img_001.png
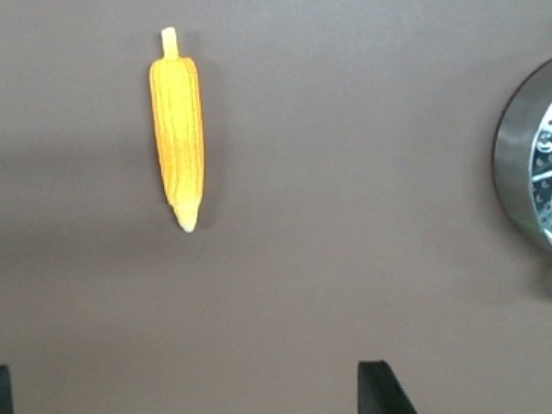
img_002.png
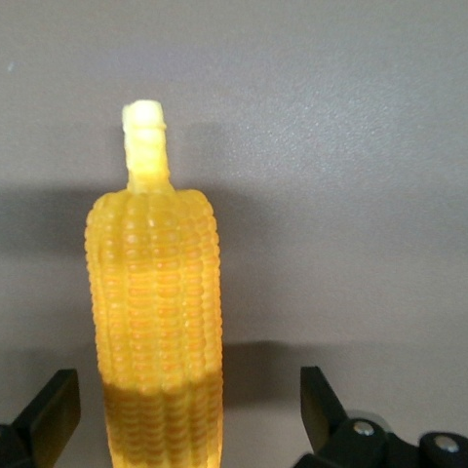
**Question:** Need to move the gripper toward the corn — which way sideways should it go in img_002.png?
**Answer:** left

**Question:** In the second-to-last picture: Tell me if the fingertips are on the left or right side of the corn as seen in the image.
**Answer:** right

